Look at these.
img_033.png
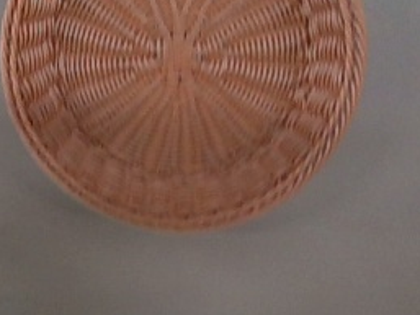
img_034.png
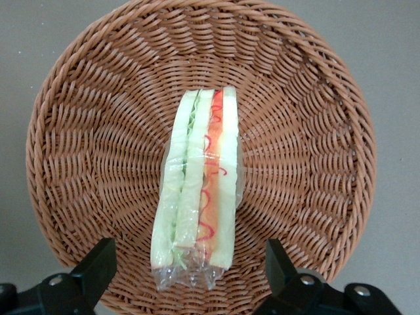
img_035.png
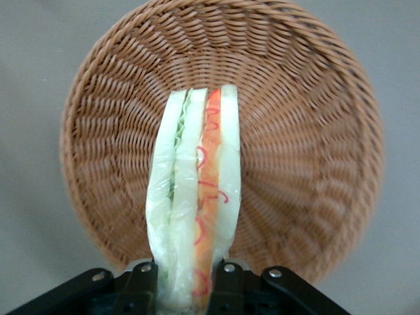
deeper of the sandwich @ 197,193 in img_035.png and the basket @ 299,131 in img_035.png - the basket
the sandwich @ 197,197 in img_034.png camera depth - 158 millimetres
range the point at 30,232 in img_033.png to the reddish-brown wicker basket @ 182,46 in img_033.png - 236 millimetres
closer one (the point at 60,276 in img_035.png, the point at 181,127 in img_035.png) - the point at 181,127 in img_035.png
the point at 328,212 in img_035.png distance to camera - 242 millimetres
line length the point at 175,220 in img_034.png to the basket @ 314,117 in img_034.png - 155 millimetres
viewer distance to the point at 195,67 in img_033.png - 557 millimetres
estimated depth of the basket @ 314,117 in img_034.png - 227 millimetres
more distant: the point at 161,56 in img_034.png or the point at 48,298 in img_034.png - the point at 161,56 in img_034.png
